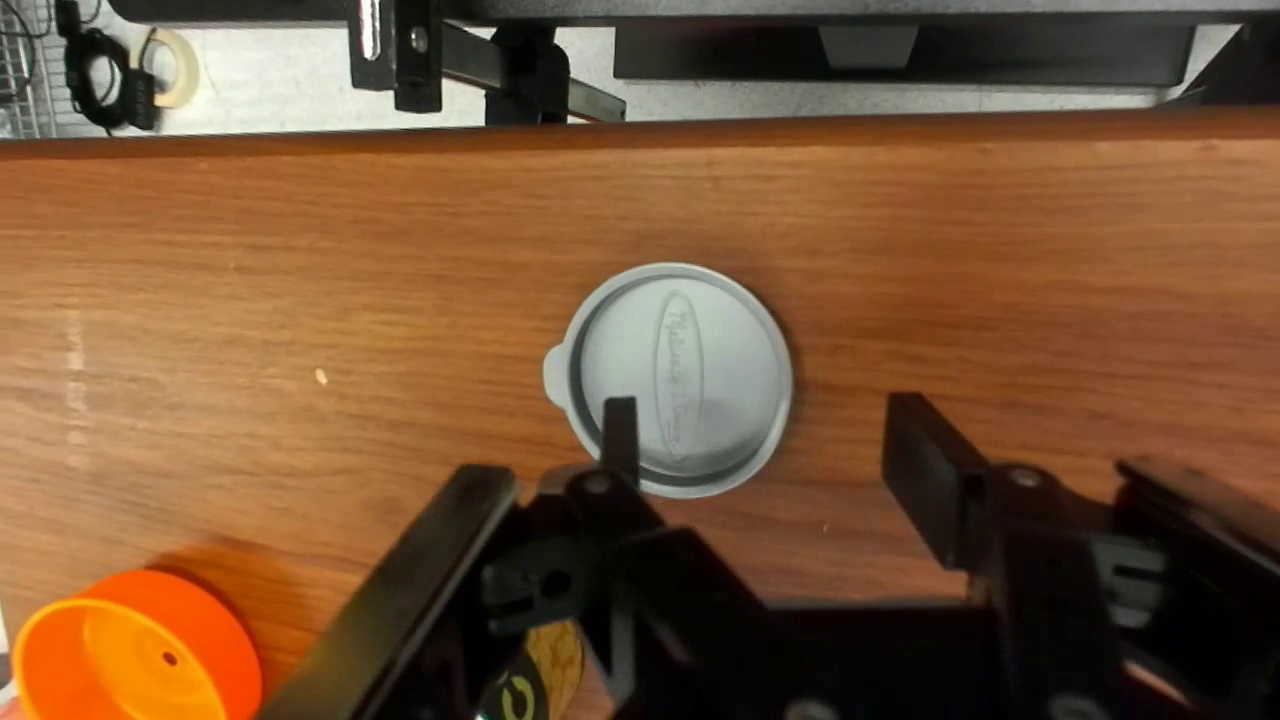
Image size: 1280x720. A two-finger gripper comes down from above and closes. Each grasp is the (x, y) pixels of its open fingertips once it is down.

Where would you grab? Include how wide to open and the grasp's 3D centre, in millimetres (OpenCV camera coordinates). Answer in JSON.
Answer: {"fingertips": [[593, 256], [758, 503]], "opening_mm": 83, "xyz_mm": [11, 5, 205]}

